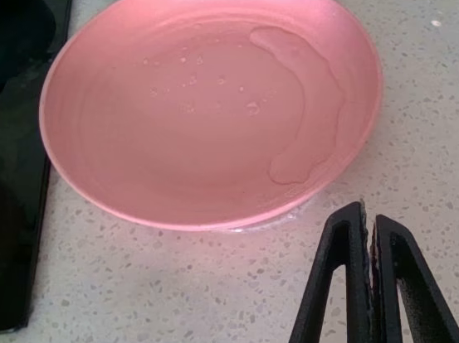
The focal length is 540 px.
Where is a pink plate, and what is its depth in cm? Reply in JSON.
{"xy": [212, 97], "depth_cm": 35.8}
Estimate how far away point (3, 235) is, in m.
0.306
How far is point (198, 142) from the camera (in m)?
0.339
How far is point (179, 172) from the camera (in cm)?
32.6
